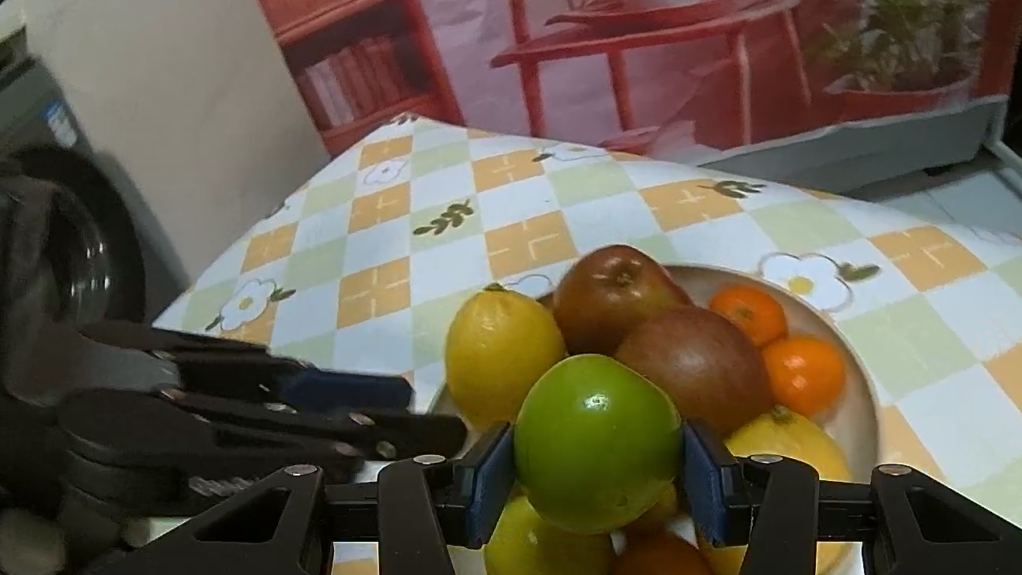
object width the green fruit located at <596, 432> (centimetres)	3.9
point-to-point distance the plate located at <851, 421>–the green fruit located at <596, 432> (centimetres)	15.3
